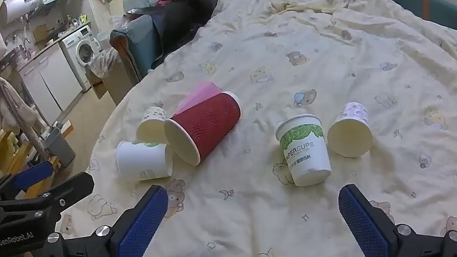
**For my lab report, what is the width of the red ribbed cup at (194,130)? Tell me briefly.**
About 2.9 inches, judging by the image.

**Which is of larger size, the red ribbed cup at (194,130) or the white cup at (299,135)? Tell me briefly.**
The red ribbed cup, at its longest.

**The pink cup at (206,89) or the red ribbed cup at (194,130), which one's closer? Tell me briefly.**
The red ribbed cup is the nearer one.

